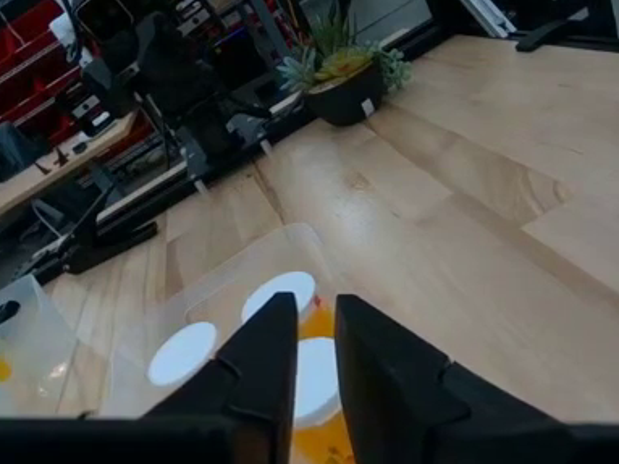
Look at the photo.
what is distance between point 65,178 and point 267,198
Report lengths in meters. 1.714
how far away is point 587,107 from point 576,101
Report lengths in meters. 0.020
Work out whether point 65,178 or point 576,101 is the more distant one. point 65,178
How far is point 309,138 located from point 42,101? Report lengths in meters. 3.312
